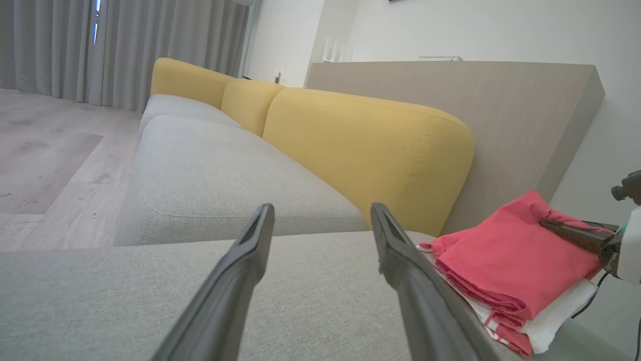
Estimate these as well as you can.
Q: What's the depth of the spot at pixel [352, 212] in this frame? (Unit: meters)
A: Looks like 0.691 meters.
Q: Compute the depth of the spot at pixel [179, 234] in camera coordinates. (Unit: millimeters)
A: 419 millimeters or so.
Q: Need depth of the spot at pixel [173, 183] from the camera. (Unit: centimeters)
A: The depth is 49.4 centimeters.
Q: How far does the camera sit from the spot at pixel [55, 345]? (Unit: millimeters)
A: Somewhere near 144 millimeters.
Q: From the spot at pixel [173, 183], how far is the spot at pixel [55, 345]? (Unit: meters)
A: Estimated: 0.391 meters.
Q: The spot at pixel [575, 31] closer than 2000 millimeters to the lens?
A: Yep.
